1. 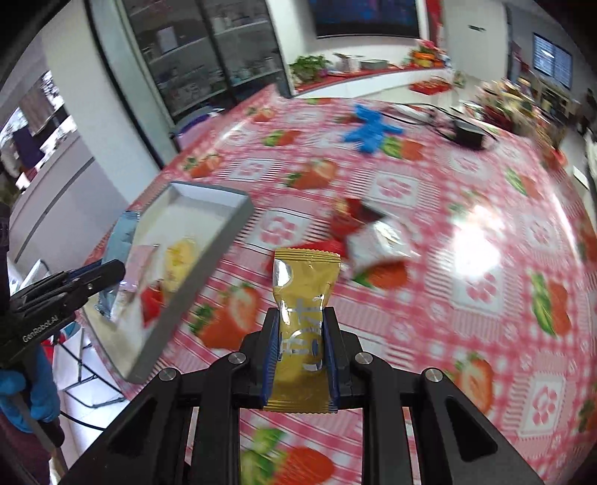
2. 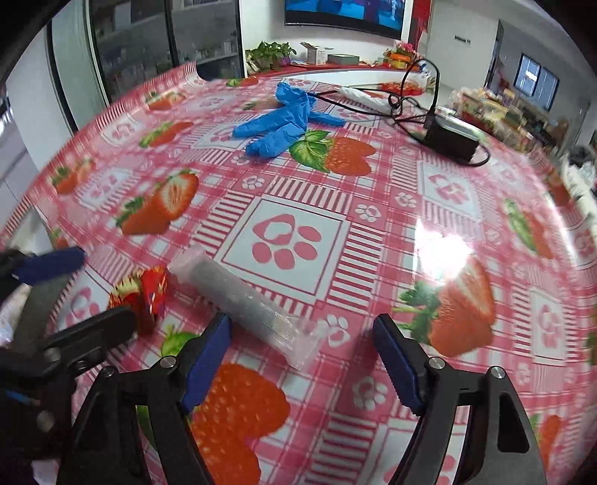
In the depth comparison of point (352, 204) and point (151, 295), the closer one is point (151, 295).
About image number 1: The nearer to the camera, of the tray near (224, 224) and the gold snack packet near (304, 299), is the gold snack packet.
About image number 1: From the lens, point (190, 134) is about 102 cm away.
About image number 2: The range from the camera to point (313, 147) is 22 cm.
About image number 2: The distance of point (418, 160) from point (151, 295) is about 27 cm.
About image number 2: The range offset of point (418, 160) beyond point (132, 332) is 13 cm.
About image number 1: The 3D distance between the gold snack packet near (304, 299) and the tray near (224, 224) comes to 19 cm.
